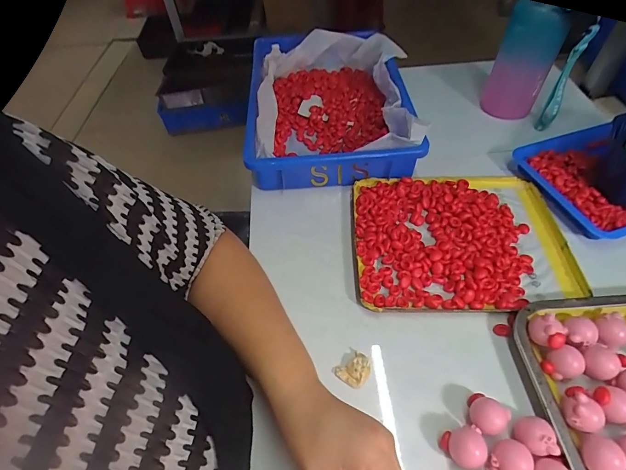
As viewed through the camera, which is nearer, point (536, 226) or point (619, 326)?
point (619, 326)

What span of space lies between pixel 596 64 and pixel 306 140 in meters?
0.506

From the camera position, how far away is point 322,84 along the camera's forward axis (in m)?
0.673

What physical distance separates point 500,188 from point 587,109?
1.123 feet

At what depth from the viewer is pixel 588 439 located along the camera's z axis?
300mm

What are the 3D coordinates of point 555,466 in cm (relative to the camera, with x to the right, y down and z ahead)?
(19.5, 18.6, 28.9)

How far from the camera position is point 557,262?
0.434 meters

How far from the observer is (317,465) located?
0.782 ft

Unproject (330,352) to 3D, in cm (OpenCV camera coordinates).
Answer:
(1.9, 12.8, 39.4)

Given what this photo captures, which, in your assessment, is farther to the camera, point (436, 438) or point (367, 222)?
point (367, 222)

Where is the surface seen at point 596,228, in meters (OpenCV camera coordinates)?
(0.346, -0.008, 0.439)

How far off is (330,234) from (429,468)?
286 millimetres

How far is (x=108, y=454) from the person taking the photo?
0.647 ft

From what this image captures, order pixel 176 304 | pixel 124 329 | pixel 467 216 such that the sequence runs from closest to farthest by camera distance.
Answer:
pixel 124 329, pixel 176 304, pixel 467 216

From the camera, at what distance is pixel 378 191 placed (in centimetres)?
48.7

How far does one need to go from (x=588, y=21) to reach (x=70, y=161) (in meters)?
0.633

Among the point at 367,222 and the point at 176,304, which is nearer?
the point at 176,304

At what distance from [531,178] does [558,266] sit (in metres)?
0.139

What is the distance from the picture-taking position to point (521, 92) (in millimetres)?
709

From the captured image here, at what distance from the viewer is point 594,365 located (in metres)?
0.333

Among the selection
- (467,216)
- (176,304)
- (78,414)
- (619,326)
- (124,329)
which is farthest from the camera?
(467,216)

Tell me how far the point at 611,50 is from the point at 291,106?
53.3 centimetres

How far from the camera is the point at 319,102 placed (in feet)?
2.070
